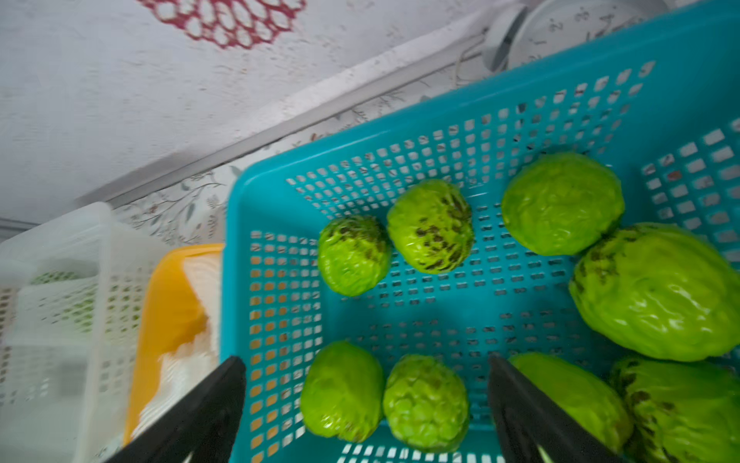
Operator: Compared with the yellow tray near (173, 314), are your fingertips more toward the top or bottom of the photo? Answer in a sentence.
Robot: The fingertips are nearer the bottom of the photo than the yellow tray near (173, 314).
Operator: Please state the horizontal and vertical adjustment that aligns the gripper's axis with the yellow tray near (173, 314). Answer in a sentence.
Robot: The sideways and vertical offset from the gripper's axis to the yellow tray near (173, 314) is 24.1 cm left and 14.4 cm down.
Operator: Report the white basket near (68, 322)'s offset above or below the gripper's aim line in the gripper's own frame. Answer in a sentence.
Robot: The up/down move of the end effector in its own frame that lines it up with the white basket near (68, 322) is 13.3 cm down.
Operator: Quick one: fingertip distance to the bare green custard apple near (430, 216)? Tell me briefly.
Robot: About 12.0 cm straight-line.
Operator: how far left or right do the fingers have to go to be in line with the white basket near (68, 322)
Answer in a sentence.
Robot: It's 34.0 cm left.
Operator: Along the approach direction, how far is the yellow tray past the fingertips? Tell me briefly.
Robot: Around 17.5 cm to go.
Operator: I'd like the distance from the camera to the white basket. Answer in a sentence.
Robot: I'd estimate 29.2 cm.
